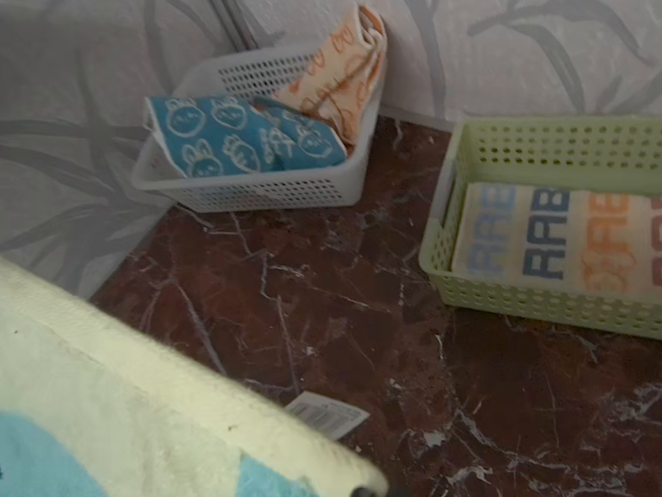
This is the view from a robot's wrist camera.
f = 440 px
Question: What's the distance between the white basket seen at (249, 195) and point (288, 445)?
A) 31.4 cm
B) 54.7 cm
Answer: B

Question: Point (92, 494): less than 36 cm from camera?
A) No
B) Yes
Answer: B

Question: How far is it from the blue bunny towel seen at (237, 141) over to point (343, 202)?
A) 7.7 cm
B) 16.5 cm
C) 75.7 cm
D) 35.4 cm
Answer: B

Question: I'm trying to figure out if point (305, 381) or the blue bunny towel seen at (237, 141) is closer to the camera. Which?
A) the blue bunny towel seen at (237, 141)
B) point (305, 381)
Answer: B

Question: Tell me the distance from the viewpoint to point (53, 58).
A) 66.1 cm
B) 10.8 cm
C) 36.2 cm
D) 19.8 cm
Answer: A

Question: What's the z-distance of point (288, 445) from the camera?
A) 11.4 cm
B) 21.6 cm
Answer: A

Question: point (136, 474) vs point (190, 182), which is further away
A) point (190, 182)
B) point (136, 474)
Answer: A

